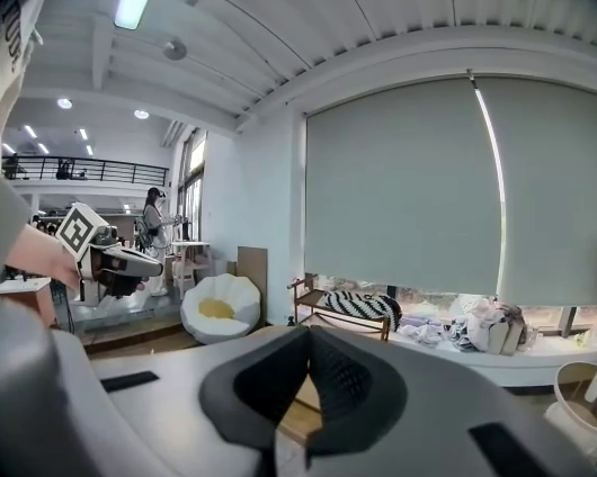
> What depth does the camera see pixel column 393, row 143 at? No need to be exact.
1.2 metres.
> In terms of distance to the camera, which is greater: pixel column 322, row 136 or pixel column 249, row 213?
Pixel column 249, row 213.
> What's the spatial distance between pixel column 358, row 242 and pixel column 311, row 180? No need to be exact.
0.8 metres.
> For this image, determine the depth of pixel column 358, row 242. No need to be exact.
1.4 metres.
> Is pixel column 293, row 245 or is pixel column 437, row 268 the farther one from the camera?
Pixel column 293, row 245.
